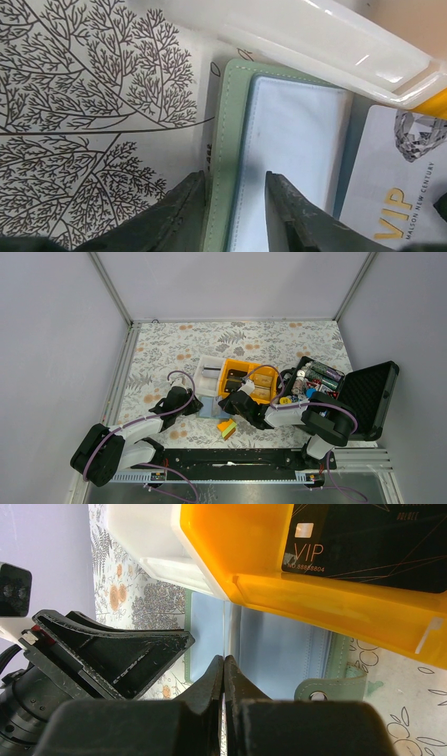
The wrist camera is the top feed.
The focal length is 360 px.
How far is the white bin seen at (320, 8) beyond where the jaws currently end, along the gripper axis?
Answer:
26 millimeters
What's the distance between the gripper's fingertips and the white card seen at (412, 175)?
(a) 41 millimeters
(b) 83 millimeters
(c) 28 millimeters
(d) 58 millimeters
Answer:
b
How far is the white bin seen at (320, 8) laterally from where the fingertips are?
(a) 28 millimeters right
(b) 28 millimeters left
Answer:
a
